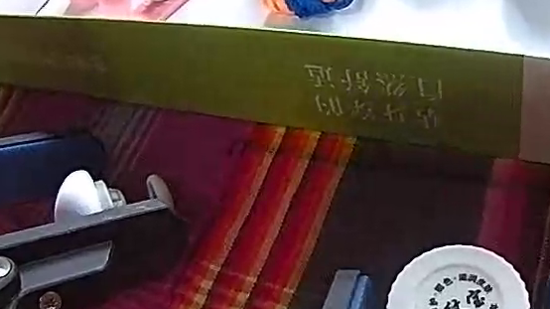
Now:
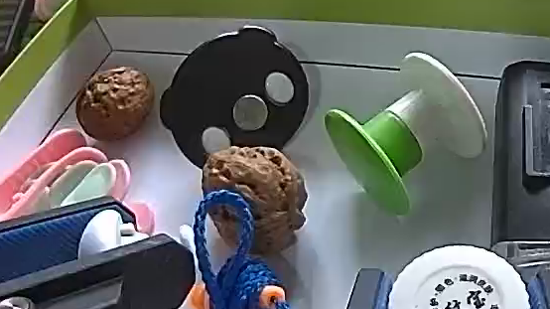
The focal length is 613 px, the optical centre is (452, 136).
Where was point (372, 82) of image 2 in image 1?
out of view
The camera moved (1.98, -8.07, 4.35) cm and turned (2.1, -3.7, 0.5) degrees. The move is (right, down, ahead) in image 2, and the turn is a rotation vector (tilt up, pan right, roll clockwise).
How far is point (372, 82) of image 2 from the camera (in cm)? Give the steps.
In image 1: out of view, so can't triangulate
Estimated depth ~ 20.2 cm
